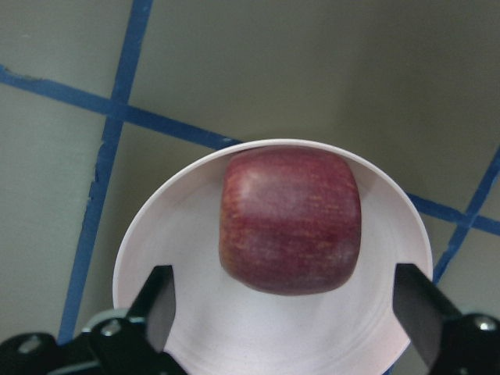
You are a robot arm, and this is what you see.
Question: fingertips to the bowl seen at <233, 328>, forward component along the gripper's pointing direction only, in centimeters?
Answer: Around 8.3cm to go.

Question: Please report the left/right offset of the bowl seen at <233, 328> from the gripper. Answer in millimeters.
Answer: 30mm left to line up with the bowl seen at <233, 328>.

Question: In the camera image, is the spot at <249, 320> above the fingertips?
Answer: No.

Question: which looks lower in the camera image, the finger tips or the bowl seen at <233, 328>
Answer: The bowl seen at <233, 328> is lower in the camera image.

